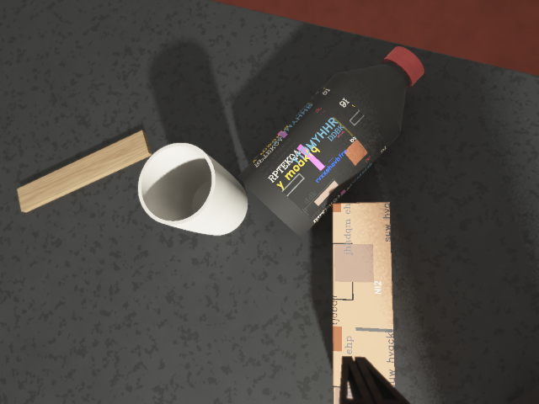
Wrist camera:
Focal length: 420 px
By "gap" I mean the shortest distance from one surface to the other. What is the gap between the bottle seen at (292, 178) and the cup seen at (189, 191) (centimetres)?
0.6 centimetres.

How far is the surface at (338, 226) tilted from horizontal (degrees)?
1°.

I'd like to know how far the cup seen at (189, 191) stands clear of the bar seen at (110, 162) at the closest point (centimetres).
6.0 centimetres.

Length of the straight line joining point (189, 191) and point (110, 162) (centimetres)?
9.4 centimetres.

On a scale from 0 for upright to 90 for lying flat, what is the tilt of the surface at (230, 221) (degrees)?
3°.

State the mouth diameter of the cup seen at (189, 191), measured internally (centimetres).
5.5 centimetres.

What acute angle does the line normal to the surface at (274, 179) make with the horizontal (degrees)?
89°.

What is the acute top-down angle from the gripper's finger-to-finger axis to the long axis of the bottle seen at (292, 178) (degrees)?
46°.

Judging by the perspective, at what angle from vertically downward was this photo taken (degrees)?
18°.

